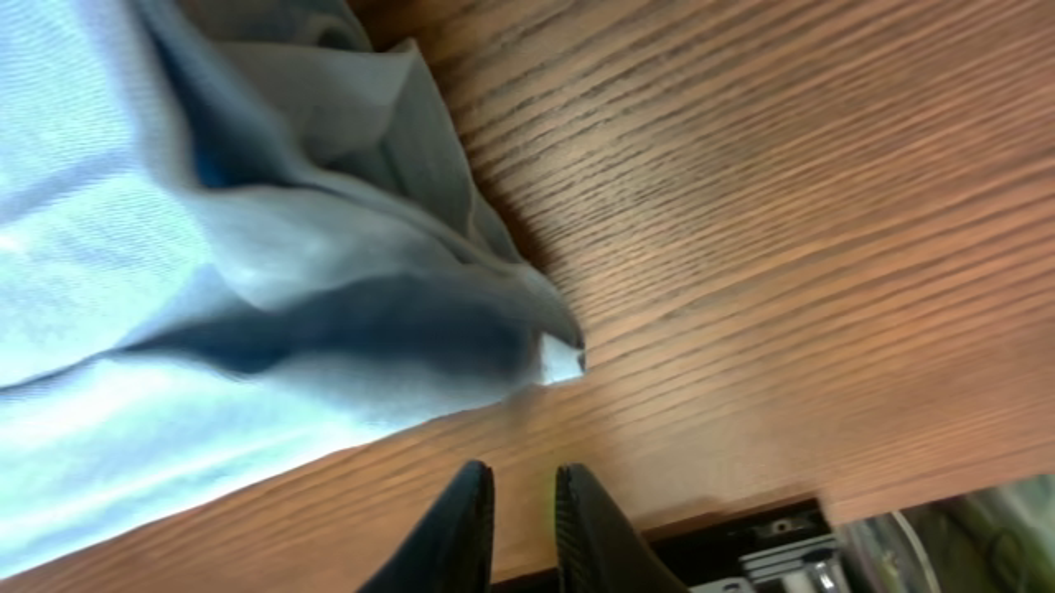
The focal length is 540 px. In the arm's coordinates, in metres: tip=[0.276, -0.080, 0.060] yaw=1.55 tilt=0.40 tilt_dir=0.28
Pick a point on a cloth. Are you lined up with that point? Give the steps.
Cloth: at (276, 298)
Going straight down, the gripper lands at: (495, 272)
Offset right in the picture: about -0.055 m
Offset up in the picture: about -0.004 m
Picture right, in the arm's axes = (cos(yaw), sin(yaw)) = (cos(1.55), sin(1.55)) = (0.021, 1.000)
Picture up, in the arm's axes = (-sin(yaw), cos(yaw)) = (-1.000, 0.021)
Move = offset right * picture right + offset up * picture up = -0.055 * (0.021, 1.000) + (-0.004) * (-1.000, 0.021) = (0.003, -0.055) m
Goal = tip + move = (0.276, -0.080) + (0.003, -0.055) = (0.279, -0.135) m
Distance to move = sqrt(0.003^2 + (-0.055)^2) = 0.055 m
Lined up (within 0.02 m)? 0.055 >= 0.02, so no
